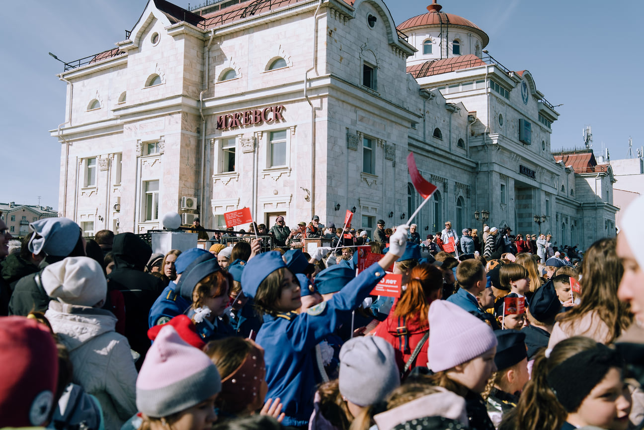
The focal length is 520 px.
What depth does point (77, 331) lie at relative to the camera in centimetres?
320

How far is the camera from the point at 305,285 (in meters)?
4.46

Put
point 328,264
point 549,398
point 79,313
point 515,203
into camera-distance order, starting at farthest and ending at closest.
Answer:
point 515,203
point 328,264
point 79,313
point 549,398

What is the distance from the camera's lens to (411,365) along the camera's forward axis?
12.1 feet

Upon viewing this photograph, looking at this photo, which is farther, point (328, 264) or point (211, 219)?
point (211, 219)

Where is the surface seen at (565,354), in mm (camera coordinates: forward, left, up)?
(2447, -1147, -657)

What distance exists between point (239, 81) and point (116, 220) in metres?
10.3

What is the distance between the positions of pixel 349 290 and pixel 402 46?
82.1 feet

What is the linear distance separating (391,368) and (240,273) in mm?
3258

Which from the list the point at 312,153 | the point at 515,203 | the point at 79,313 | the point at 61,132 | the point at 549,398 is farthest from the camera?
the point at 515,203

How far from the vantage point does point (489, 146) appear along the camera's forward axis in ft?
114

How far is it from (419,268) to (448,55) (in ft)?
130

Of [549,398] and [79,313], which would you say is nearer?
[549,398]

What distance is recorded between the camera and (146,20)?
86.0 feet

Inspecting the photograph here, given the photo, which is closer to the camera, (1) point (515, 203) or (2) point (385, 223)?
(2) point (385, 223)

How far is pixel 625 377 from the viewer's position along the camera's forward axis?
1695 mm

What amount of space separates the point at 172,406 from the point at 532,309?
3423 millimetres

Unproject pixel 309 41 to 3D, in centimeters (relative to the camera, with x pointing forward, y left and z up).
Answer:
(2225, 54, 745)

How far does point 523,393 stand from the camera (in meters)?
2.67

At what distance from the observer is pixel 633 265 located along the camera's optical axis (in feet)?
5.05

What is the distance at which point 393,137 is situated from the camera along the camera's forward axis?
25.4 metres

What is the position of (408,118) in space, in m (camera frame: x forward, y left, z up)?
(26.17, -4.37, 4.85)

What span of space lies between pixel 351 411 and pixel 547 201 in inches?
1817
